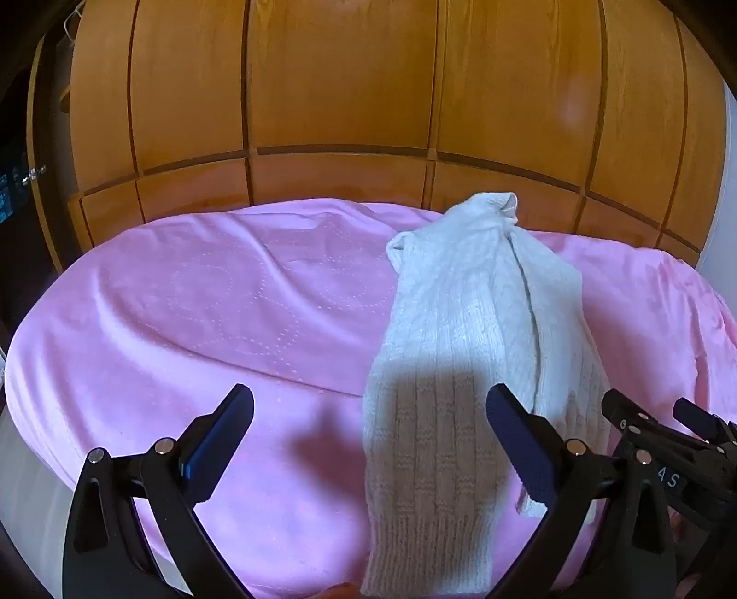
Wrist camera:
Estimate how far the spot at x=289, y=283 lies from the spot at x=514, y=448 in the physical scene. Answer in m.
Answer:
0.344 metres
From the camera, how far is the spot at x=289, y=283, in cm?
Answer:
37.4 centimetres
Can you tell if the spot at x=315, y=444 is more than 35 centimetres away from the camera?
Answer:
No
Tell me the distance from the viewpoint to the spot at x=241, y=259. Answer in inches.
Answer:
16.9 inches
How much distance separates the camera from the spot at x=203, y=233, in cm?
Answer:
51.6 centimetres
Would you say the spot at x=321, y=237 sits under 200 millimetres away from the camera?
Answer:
No
